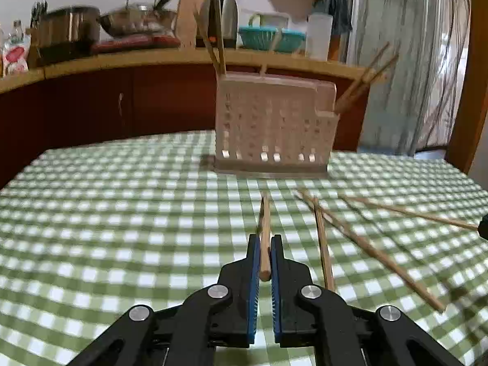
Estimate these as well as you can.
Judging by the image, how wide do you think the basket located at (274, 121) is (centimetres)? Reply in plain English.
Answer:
The physical width of the basket located at (274, 121) comes out to 18.1 cm.
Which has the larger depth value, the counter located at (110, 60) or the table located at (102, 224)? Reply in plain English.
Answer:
Measured from the camera, the farther of the counter located at (110, 60) and the table located at (102, 224) is the counter.
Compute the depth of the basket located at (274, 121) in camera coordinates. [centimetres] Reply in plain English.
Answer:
The basket located at (274, 121) lies at roughly 34.5 cm from the camera.
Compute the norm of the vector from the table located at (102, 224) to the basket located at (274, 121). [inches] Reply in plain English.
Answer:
Between the table located at (102, 224) and the basket located at (274, 121), the distance is 10.2 in.
